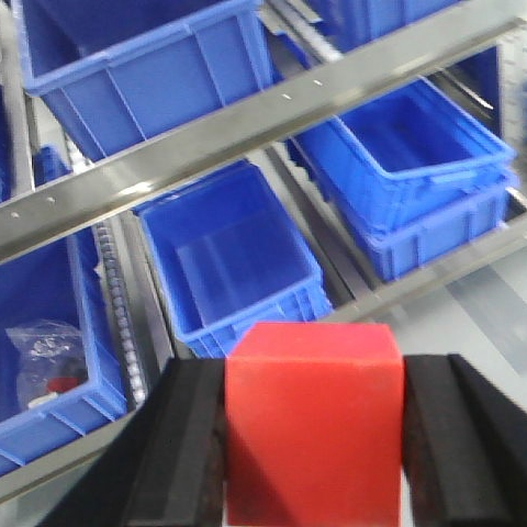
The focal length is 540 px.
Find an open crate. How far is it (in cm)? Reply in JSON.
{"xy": [230, 258], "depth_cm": 137.7}
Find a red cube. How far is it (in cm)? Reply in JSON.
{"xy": [313, 384], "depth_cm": 10.2}
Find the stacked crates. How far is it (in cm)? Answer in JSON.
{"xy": [421, 177], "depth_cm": 105.1}
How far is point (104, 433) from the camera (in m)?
1.141
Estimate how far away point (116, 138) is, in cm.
85.7
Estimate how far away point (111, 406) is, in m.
1.100
